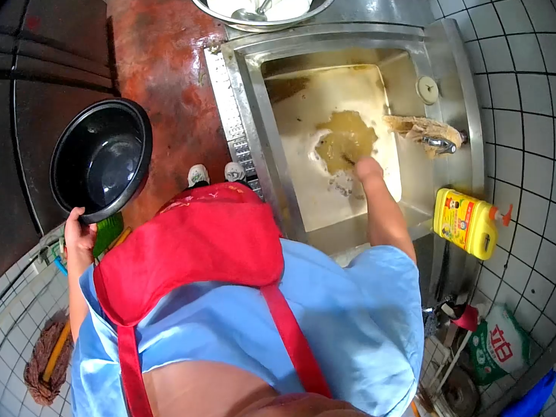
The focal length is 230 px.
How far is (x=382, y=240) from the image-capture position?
0.390 metres

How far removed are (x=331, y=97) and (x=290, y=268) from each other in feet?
1.906

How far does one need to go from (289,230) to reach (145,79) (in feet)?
3.655

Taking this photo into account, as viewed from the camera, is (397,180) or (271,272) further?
(397,180)

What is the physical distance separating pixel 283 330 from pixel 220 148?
1.121 metres

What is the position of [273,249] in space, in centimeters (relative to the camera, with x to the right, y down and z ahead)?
(-0.5, 4.3, 24.5)

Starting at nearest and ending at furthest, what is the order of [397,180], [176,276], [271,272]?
1. [176,276]
2. [271,272]
3. [397,180]

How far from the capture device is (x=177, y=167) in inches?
45.51

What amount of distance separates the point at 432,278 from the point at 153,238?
2.769 ft

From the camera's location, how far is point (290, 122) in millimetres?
640

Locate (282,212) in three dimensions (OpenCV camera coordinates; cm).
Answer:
(0.9, 0.9, 53.7)

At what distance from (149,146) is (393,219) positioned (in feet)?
1.724

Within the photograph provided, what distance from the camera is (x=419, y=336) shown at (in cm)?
19.8

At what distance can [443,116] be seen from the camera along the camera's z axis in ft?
1.617

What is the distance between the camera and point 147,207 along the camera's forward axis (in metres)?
1.180

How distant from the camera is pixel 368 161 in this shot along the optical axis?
0.530 metres

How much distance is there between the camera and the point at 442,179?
558 millimetres

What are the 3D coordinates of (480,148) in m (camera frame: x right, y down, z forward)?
(0.510, -0.163, 0.410)

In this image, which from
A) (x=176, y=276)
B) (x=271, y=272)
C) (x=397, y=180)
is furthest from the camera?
(x=397, y=180)

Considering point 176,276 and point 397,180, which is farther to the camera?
point 397,180

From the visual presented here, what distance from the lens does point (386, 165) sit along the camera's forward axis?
2.357 feet

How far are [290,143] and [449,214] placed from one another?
0.496 metres
